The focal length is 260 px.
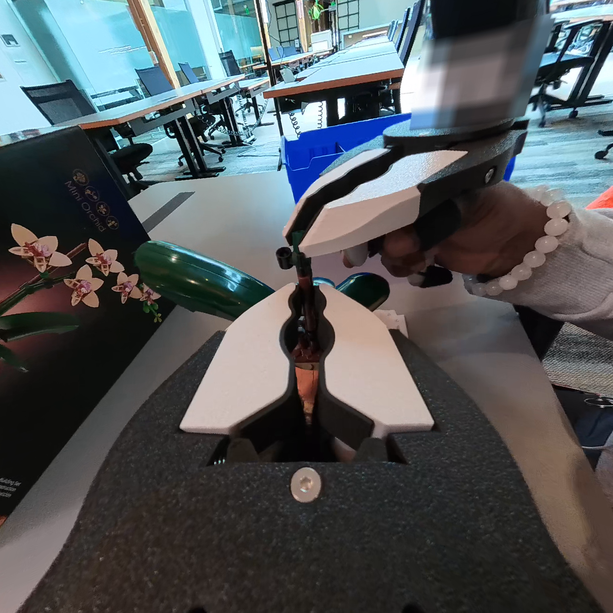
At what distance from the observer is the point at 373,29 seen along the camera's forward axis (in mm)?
4892

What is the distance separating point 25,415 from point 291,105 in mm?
1941

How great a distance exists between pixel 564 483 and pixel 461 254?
15.1 centimetres

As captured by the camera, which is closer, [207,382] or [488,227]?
[207,382]

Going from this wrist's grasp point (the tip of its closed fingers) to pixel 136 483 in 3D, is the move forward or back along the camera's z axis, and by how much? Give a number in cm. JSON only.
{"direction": "back", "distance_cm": 9.0}

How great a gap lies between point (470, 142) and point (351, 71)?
6.079 ft

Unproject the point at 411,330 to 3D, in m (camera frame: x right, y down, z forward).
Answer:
(0.102, 0.023, 0.249)

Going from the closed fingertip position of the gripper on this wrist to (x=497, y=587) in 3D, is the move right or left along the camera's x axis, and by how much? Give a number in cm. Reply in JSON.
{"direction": "right", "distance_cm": 2.8}

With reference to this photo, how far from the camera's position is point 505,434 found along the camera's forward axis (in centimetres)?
17.6

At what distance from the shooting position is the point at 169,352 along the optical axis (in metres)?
0.276

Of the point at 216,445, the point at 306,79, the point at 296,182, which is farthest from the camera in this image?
the point at 306,79

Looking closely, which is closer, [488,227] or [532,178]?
[488,227]

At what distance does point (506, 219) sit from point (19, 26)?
6402 millimetres

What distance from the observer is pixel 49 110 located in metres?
2.127

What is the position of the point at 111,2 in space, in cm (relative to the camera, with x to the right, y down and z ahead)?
(-289.3, -451.8, 381.7)

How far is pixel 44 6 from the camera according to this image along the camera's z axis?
3337 mm

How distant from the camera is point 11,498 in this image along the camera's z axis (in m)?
0.186

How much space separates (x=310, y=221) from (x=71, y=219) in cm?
21.3

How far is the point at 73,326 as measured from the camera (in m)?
0.217

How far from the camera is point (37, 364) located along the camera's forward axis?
0.640 ft

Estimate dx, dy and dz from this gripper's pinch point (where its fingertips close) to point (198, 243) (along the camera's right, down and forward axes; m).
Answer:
(-0.187, -0.099, 0.299)

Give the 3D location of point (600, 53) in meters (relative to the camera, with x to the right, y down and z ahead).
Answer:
(2.756, -2.370, 2.409)

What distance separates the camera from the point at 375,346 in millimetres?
87

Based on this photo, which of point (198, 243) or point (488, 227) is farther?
point (198, 243)

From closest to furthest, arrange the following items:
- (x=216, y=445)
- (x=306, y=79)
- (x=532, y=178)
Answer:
(x=216, y=445) → (x=306, y=79) → (x=532, y=178)

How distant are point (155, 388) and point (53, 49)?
6.124m

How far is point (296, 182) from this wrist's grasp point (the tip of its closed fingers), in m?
0.231
